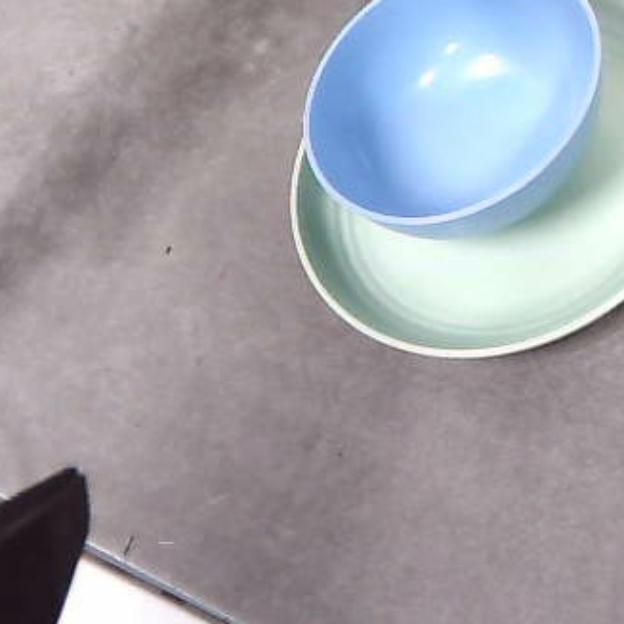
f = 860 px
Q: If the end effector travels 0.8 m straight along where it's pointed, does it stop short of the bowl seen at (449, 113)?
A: no
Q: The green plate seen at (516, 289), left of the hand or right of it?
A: That's right.
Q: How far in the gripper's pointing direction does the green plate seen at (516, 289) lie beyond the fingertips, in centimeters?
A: The green plate seen at (516, 289): 24.6 cm.
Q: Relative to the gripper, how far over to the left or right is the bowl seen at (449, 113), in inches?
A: Something like 0.9 in to the right.
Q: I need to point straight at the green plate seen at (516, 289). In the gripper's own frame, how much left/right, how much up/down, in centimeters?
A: Move the gripper 4.9 cm to the right and 6.5 cm down.
